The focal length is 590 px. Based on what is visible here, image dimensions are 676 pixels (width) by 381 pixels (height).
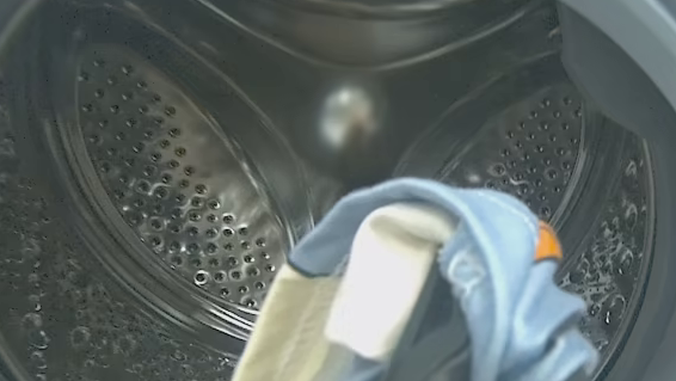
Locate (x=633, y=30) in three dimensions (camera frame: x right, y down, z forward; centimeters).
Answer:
(7.7, -4.3, 14.1)

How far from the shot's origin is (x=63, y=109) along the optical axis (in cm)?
47.9

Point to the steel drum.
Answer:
(158,171)

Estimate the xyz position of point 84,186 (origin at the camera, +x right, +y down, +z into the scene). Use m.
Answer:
(-0.184, -0.003, 0.502)

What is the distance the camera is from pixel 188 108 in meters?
0.51

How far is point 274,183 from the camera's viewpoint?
55.2 centimetres

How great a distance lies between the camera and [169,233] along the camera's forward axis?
0.54 meters

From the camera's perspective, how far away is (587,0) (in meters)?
0.14

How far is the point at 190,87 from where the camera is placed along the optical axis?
0.51 m

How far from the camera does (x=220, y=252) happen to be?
21.91 inches

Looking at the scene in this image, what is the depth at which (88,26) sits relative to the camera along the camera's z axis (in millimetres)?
474
